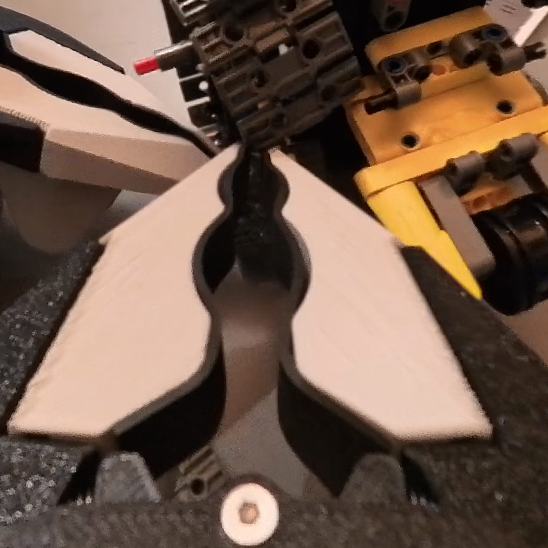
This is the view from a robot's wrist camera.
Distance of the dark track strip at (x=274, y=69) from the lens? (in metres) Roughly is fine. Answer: That's 0.13 metres.
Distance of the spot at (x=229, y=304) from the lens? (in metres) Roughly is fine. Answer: That's 0.21 metres.
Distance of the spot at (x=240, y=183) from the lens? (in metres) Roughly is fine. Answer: That's 0.12 metres.
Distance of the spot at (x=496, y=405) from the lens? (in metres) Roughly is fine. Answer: That's 0.07 metres.
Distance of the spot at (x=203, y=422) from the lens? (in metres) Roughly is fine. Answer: That's 0.08 metres.
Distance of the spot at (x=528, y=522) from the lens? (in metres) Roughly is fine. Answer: That's 0.06 metres.
